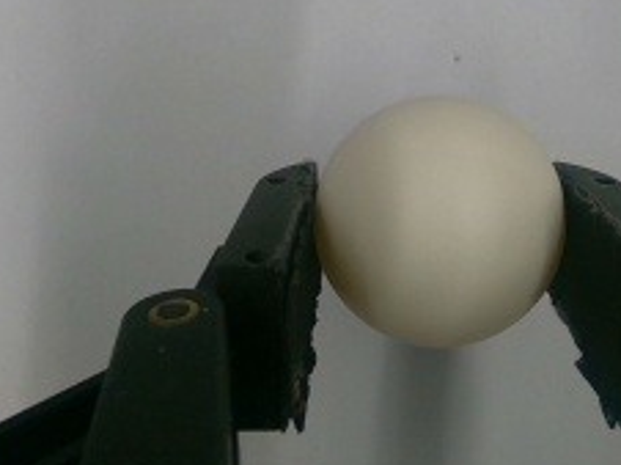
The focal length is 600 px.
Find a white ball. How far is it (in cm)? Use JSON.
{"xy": [441, 202], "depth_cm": 7.4}
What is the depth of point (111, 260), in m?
0.157
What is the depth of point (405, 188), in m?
0.075
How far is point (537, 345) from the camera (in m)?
0.145
